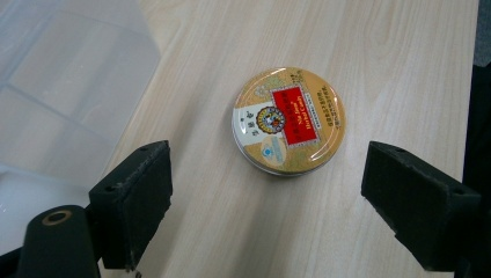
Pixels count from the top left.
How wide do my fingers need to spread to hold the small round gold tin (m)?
0.068m
